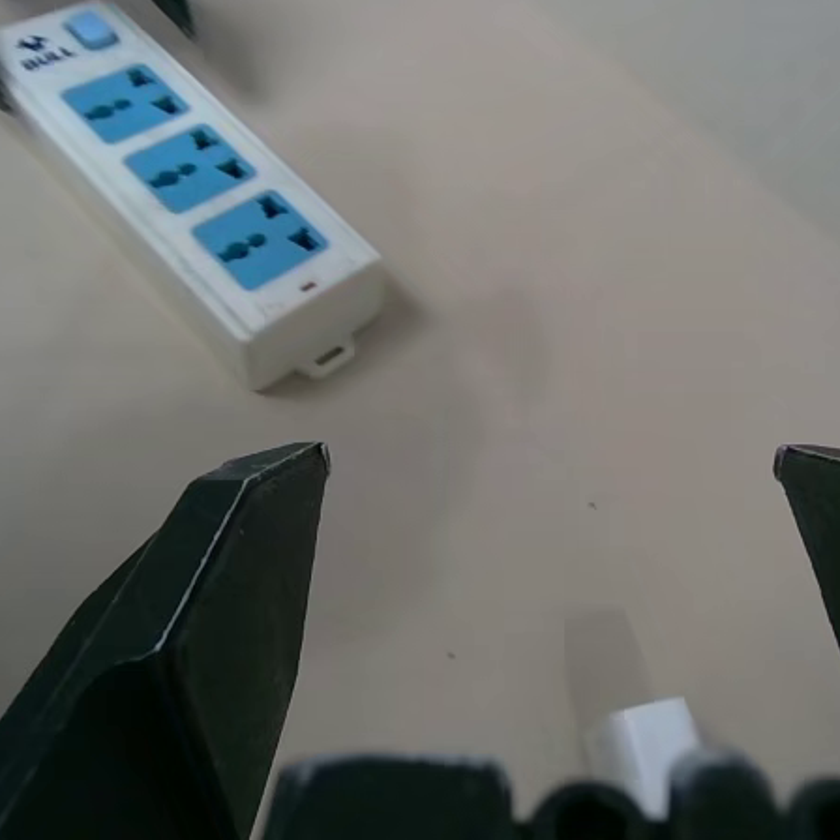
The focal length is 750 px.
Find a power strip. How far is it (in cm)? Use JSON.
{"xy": [276, 282], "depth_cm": 23.9}
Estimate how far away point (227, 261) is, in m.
0.244
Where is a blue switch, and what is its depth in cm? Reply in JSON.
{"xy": [89, 29], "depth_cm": 28.1}
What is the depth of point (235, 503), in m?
0.073
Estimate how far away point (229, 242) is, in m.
0.243
